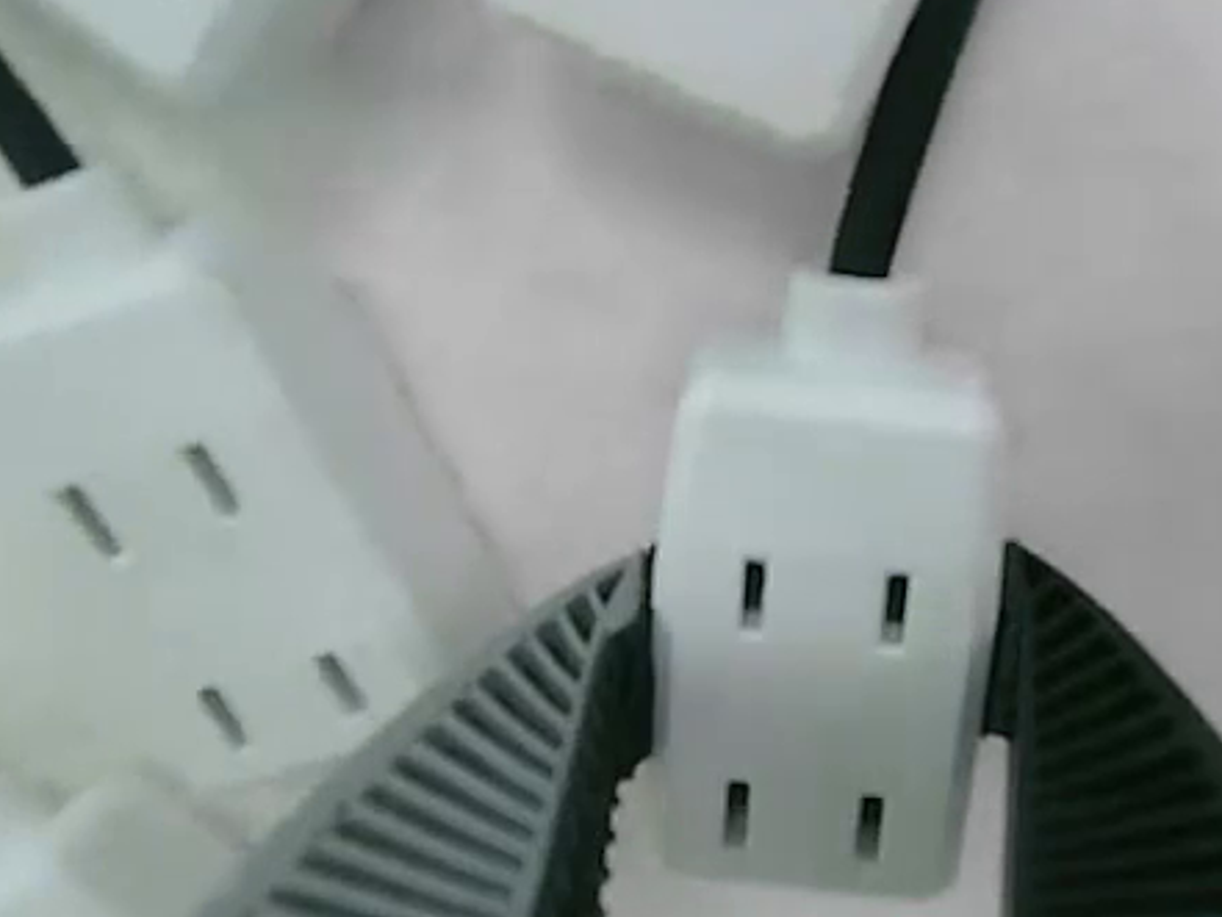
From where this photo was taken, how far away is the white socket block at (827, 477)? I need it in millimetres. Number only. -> 100
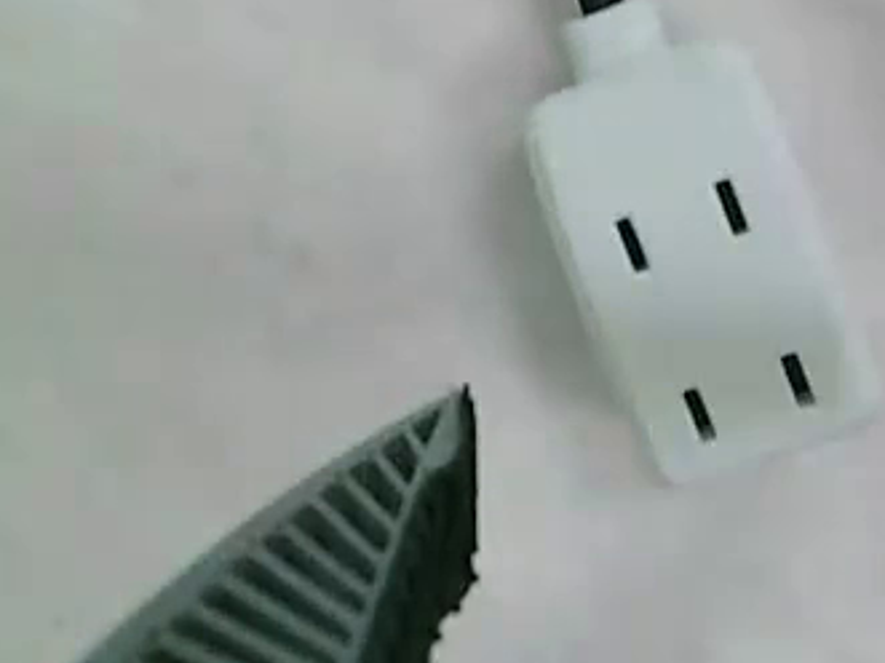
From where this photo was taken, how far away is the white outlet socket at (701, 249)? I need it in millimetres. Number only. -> 137
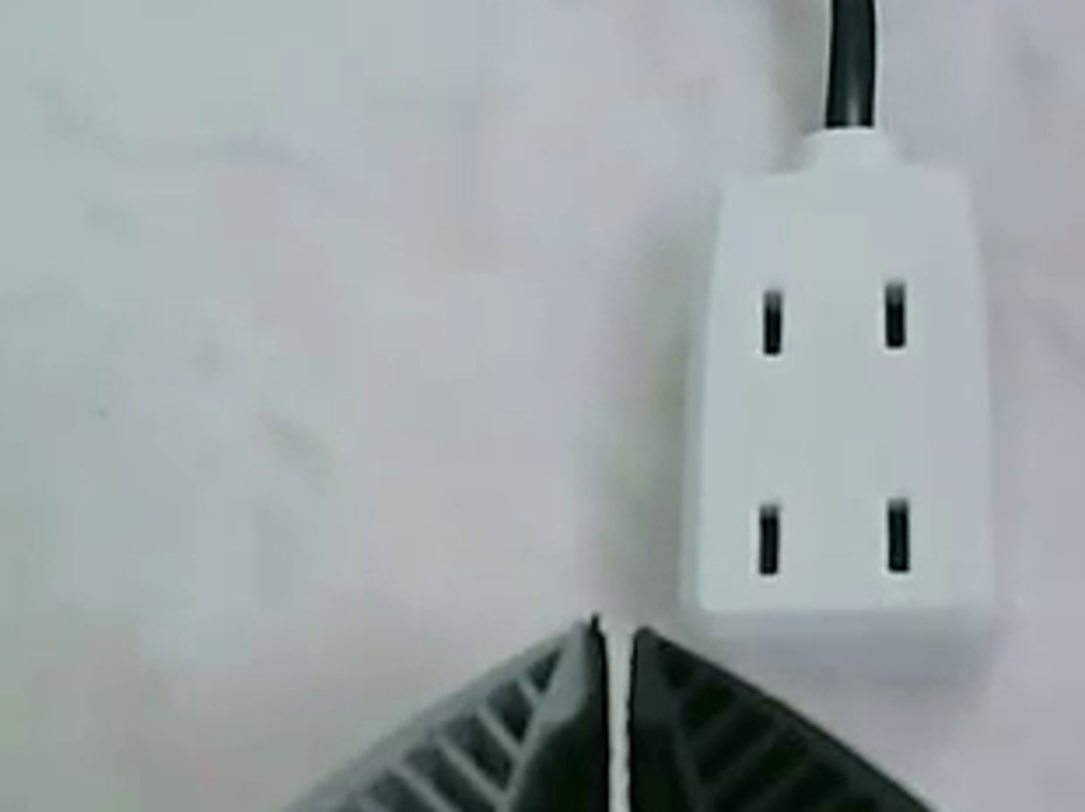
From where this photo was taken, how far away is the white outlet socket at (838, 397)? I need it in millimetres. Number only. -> 148
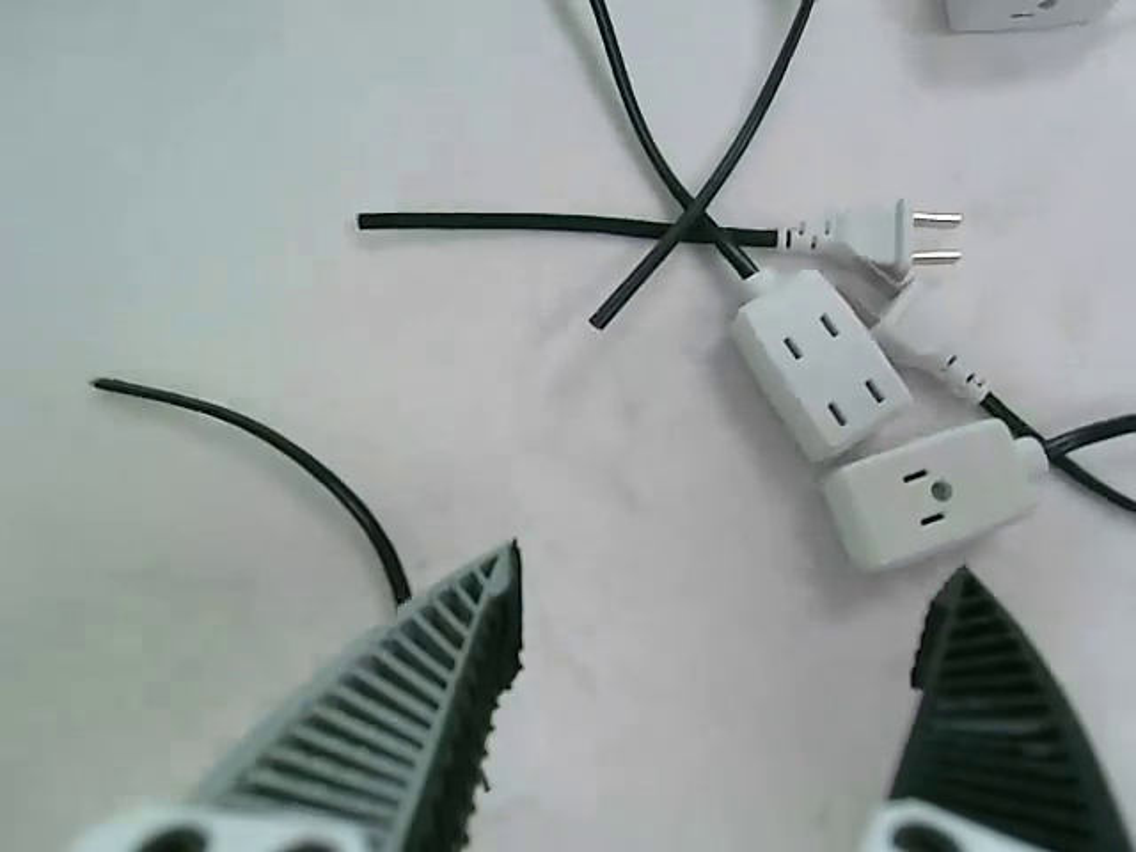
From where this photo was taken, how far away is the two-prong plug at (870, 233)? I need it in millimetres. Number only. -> 234
